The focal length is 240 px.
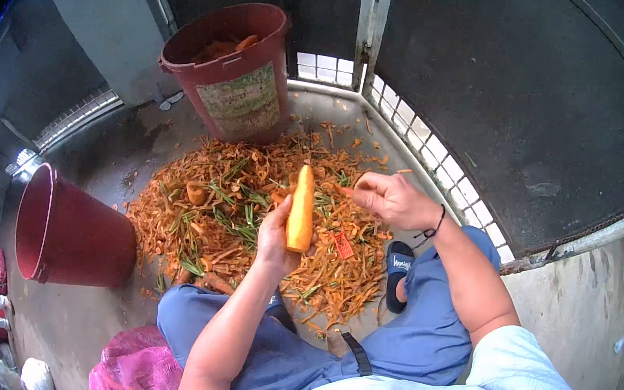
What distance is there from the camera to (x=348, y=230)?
0.837 m

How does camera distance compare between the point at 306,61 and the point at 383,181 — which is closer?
the point at 383,181

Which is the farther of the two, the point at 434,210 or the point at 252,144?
the point at 252,144

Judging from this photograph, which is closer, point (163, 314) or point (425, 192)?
point (163, 314)

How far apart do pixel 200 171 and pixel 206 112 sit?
0.720ft

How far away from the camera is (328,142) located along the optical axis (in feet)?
3.405

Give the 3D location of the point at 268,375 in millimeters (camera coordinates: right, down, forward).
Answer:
(-84, 328, 348)

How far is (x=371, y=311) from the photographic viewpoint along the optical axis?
0.776m

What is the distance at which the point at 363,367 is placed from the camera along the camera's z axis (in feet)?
1.167

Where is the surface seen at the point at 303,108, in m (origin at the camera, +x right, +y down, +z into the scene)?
(-0.044, -0.423, 1.125)

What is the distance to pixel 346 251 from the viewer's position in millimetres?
798

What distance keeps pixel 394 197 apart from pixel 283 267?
204mm

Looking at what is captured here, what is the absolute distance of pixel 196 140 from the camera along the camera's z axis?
3.531 ft

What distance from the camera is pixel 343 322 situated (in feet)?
2.513

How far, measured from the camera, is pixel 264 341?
1.507 ft

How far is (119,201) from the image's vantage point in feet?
3.115

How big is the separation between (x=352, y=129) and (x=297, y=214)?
0.789m

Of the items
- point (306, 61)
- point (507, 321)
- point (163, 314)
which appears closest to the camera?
point (507, 321)

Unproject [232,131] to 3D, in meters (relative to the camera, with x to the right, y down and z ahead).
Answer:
(-0.309, -0.245, 0.880)

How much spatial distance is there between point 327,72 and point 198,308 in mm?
1070

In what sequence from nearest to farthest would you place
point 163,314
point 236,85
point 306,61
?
1. point 163,314
2. point 236,85
3. point 306,61

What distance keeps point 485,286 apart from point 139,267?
1.161m

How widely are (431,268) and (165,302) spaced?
50.5 cm
